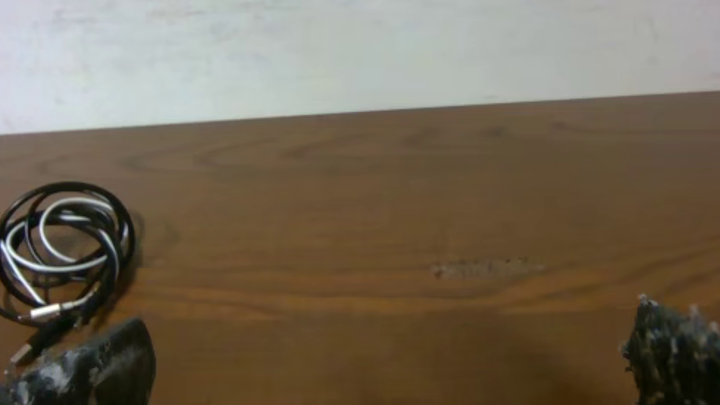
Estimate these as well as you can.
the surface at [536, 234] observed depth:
37.1 centimeters
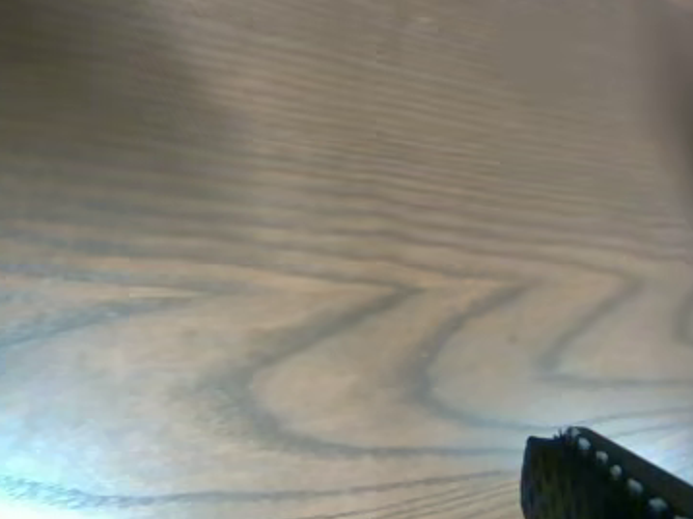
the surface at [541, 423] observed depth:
35.6 centimeters
